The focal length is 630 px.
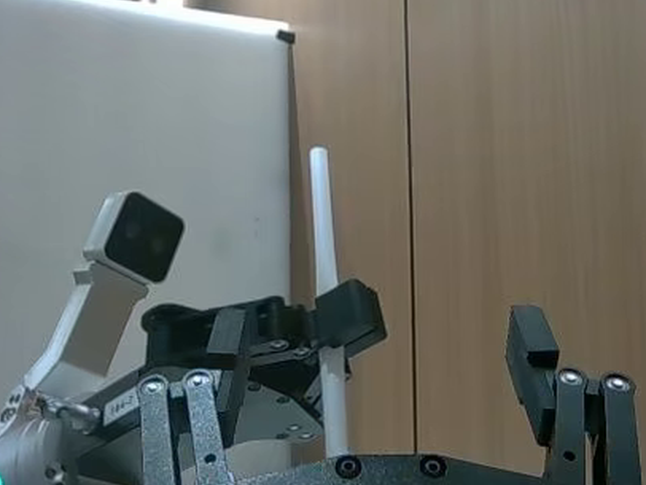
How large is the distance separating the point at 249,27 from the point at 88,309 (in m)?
0.72

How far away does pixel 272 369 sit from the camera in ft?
0.78

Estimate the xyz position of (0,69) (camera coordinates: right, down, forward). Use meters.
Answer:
(-0.418, -0.225, 0.802)

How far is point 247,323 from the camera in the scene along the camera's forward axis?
0.17 m

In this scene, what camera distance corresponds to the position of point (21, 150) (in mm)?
817

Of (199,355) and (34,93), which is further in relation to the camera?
(34,93)

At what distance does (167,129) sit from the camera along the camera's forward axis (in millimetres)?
894

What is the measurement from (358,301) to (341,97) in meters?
0.62

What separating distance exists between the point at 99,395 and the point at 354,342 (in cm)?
11.3

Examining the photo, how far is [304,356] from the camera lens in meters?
0.23

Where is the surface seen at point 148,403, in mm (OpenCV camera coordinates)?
(-41, 37, 151)

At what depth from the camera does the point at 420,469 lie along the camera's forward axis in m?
0.12

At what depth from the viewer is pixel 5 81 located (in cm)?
80.6

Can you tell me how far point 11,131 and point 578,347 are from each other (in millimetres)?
728

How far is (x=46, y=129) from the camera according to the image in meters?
0.83

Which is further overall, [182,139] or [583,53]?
[182,139]

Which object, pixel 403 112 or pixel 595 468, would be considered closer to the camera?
pixel 595 468
